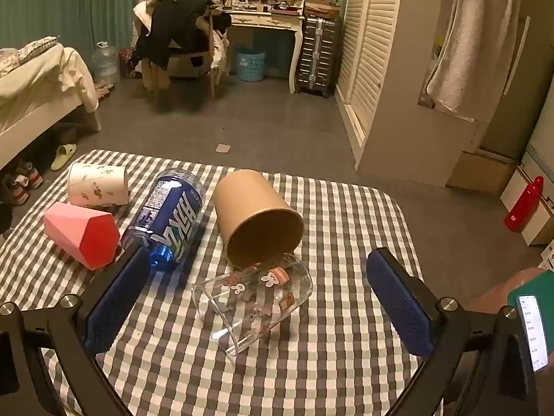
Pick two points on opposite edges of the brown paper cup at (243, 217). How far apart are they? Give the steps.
Real size ≈ 7.2 cm
Endpoints: (218, 226), (287, 204)
Size in pixels = √((287 - 218)² + (226 - 204)²) = 72 px
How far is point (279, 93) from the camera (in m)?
2.211
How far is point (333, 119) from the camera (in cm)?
185.9
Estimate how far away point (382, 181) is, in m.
1.293
